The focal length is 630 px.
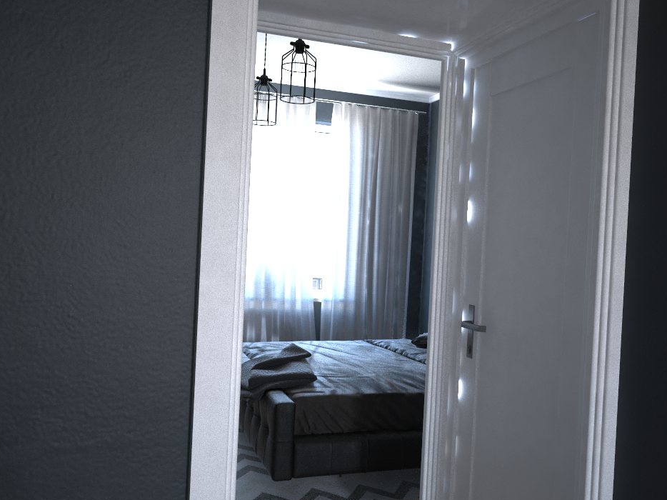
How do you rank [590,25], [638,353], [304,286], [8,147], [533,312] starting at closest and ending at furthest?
[8,147]
[638,353]
[590,25]
[533,312]
[304,286]

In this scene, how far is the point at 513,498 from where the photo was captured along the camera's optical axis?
2.20m

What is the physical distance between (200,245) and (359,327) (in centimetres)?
508

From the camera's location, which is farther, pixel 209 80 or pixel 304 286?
pixel 304 286

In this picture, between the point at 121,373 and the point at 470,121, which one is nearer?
the point at 121,373

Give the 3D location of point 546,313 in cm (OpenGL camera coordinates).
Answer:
(70, -21, -207)

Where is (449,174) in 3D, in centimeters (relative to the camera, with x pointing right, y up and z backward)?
(48, 31, -260)

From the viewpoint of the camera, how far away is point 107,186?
1326mm

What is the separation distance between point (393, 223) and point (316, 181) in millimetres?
942

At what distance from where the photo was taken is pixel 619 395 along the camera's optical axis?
1713 millimetres

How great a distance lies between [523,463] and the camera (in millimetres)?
2150

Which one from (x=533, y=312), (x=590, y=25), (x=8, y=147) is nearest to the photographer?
(x=8, y=147)

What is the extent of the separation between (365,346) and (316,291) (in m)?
1.91

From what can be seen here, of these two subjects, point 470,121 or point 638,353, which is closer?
point 638,353

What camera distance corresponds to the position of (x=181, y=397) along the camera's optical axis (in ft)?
4.54

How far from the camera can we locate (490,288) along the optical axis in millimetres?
2394

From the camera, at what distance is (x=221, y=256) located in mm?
1367

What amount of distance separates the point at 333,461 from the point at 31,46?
2.64 metres

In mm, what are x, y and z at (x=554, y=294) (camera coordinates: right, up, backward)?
(715, -144, -2035)

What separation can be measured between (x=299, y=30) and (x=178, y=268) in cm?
136

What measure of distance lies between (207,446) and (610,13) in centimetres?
152

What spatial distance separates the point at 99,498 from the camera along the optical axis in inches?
52.7

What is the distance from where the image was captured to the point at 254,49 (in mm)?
1406
